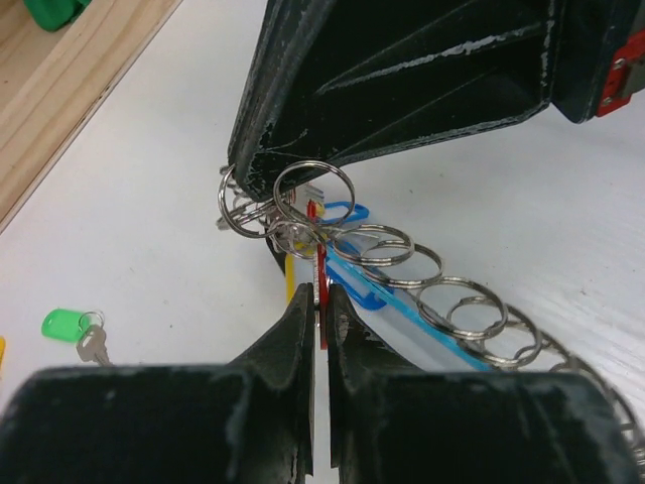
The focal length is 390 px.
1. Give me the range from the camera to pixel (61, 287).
31.5 cm
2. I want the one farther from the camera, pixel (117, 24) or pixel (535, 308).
pixel (117, 24)
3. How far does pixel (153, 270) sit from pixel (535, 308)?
25.3 cm
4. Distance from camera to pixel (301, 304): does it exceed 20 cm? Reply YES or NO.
NO
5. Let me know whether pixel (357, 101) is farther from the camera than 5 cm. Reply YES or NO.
YES
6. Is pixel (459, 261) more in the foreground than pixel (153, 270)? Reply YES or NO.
YES
